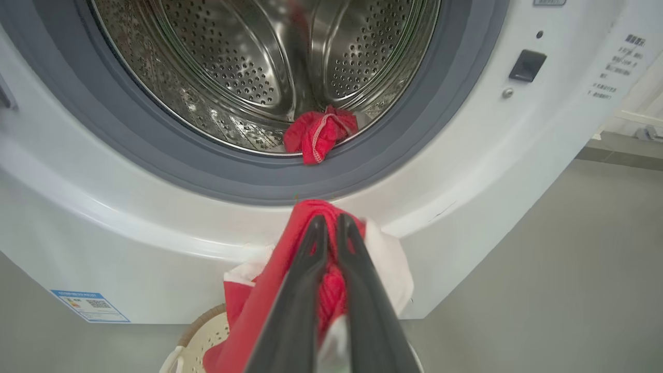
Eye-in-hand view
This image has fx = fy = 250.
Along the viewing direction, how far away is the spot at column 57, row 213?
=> Close to 0.228 meters.
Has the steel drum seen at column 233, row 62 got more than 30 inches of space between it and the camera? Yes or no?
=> No.
